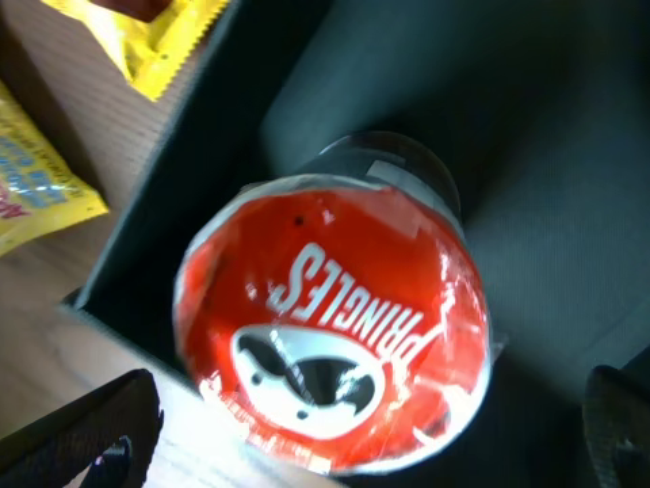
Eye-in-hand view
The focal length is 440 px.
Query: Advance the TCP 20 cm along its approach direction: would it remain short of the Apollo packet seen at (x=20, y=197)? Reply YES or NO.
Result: NO.
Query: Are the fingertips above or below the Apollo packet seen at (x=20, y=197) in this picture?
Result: Below.
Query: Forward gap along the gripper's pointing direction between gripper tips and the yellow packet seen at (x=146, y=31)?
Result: 0.095 m.
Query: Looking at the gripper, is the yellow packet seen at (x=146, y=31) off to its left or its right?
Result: Left.
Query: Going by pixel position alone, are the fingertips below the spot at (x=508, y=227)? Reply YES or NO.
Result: YES.
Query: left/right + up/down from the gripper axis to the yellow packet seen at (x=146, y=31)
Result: 0.076 m to the left, 0.075 m up.
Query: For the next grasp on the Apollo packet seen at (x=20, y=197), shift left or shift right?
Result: Left.
